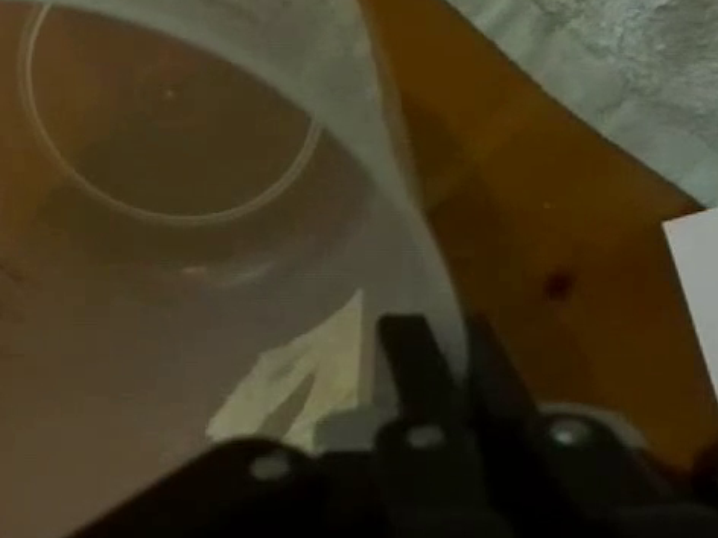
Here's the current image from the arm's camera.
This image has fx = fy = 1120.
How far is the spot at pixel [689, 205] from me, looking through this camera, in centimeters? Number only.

33.5

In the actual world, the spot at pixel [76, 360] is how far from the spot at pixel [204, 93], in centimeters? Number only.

7.8

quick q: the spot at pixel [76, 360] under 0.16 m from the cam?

No

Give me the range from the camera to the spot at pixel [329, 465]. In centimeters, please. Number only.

13.0

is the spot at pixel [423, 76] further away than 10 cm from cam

Yes

